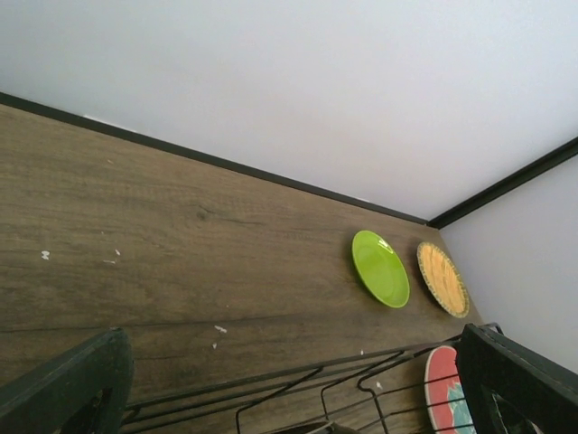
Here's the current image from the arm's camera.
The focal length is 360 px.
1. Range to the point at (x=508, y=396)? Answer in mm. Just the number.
74
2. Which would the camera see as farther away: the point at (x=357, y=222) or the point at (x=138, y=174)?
point at (x=357, y=222)
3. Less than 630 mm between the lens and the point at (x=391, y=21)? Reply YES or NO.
YES
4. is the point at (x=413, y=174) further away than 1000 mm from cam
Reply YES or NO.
NO
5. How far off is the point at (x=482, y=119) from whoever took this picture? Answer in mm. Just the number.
657
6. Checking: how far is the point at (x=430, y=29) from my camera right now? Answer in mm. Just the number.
457
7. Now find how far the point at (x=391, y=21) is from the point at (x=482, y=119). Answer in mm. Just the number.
329
